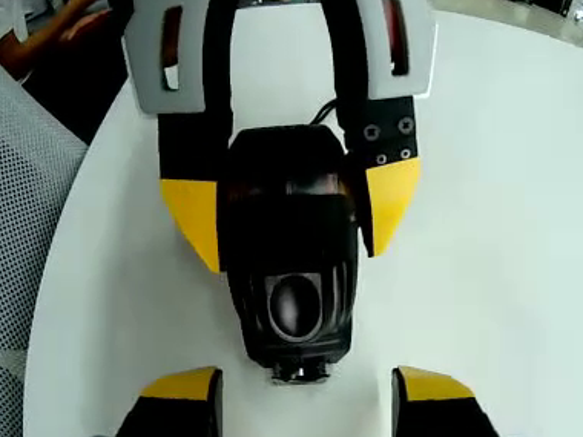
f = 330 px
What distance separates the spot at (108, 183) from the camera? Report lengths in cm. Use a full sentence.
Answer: In camera coordinates, the spot at (108, 183) has a depth of 21.8 cm.
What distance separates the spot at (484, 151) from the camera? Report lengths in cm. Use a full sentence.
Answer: In camera coordinates, the spot at (484, 151) has a depth of 21.6 cm.
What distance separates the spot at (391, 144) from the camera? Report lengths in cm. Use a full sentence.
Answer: In camera coordinates, the spot at (391, 144) has a depth of 10.6 cm.
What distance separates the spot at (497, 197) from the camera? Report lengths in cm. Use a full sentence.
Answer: In camera coordinates, the spot at (497, 197) has a depth of 19.2 cm.
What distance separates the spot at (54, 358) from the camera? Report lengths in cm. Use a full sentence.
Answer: In camera coordinates, the spot at (54, 358) has a depth of 14.5 cm.
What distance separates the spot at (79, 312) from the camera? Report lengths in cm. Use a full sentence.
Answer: In camera coordinates, the spot at (79, 312) has a depth of 16.2 cm.
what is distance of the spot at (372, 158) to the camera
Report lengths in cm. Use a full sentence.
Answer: The picture puts the spot at (372, 158) at a depth of 10.8 cm.
